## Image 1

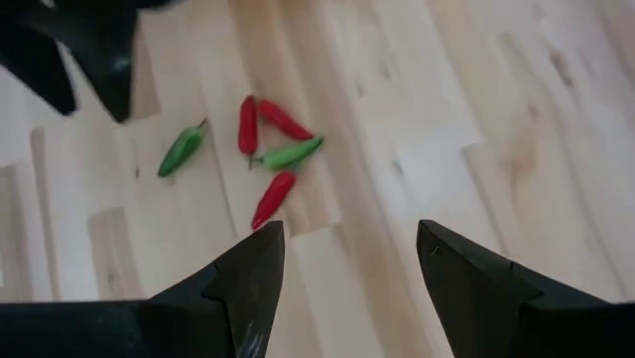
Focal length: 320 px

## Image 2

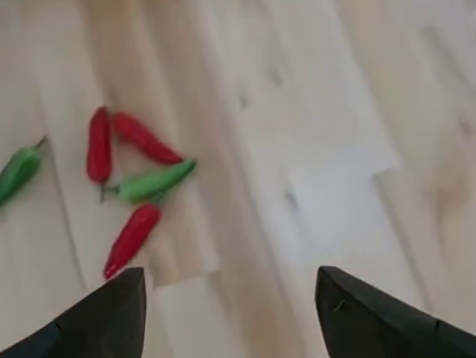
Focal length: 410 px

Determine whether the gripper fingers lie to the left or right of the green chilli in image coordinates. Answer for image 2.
Right.
